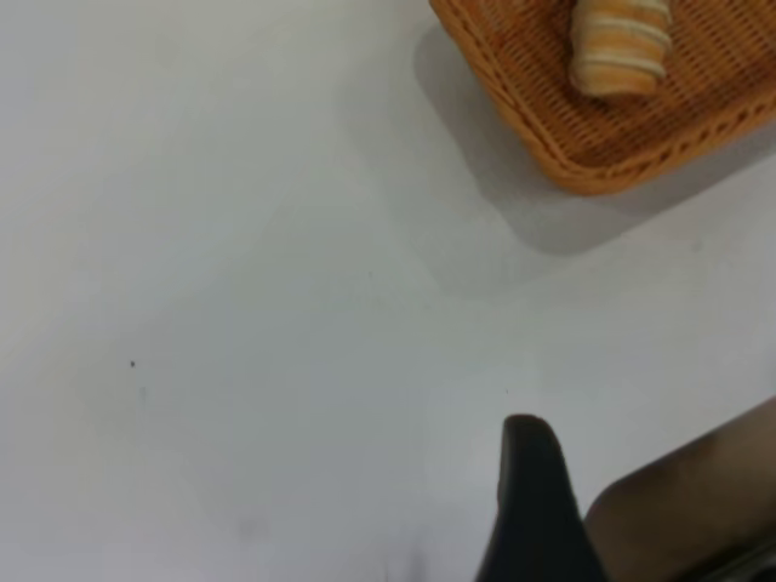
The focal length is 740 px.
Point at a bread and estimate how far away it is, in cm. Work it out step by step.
Position in the image: (621, 39)
Edge pixels: (574, 49), (669, 49)
Size in the image = 669 − 574 = 95 px
True size ≈ 5.8 cm
Distance = focal length × true size ÷ size in the image = 740 × 5.8 ÷ 95 = 45.2 cm
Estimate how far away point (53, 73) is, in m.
0.549
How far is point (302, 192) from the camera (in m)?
0.507
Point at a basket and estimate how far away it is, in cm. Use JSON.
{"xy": [597, 146], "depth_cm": 49.0}
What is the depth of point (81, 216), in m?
0.512
